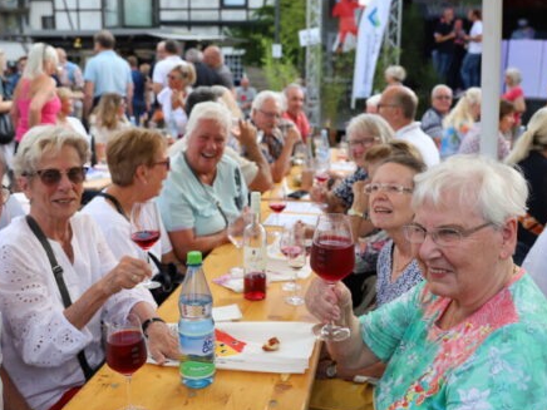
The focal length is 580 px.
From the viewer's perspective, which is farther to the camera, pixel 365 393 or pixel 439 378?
pixel 365 393

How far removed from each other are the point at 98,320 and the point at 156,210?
0.46 metres

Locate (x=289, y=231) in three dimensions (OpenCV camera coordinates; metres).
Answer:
(0.07, 0.11, 2.39)

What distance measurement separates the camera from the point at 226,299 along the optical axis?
234cm

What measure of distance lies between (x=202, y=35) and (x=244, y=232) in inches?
775

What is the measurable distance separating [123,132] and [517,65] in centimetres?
1435

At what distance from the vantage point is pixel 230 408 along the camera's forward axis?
5.23ft

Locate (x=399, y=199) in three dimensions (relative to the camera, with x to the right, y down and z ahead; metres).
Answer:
(0.51, -0.02, 2.33)

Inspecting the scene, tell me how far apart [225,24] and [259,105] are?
1759cm

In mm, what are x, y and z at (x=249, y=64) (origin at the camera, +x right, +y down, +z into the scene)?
(-824, -4757, 19514)

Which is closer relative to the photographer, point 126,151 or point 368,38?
point 126,151

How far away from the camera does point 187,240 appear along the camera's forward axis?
10.5 ft

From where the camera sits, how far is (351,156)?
4.11 m

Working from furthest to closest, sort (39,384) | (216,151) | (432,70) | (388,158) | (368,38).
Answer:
(432,70) > (368,38) > (216,151) > (388,158) > (39,384)

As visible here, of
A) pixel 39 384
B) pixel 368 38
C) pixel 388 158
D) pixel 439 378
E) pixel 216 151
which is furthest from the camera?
pixel 368 38

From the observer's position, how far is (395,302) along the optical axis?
174 cm

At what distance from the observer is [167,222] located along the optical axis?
10.6ft

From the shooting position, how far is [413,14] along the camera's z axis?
46.9 feet

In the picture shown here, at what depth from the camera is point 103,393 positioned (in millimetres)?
1671

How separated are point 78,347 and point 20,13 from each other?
33677 mm

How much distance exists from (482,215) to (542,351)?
0.33 meters

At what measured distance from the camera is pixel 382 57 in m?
10.8
